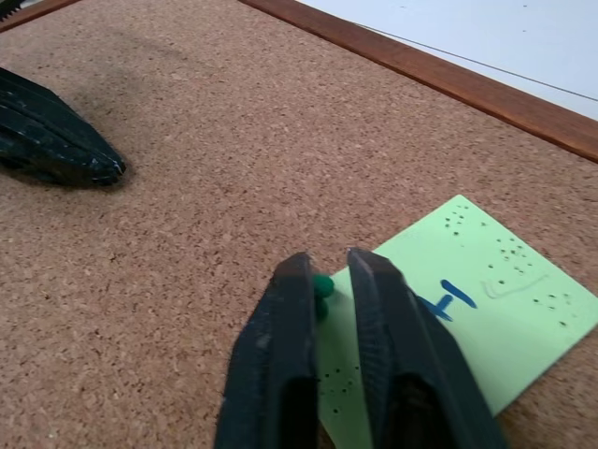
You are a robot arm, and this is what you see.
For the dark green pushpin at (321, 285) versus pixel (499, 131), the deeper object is pixel (499, 131).
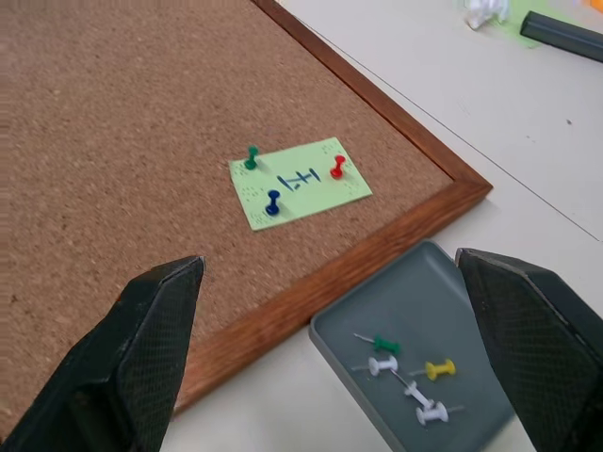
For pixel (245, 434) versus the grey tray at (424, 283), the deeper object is the grey tray at (424, 283).
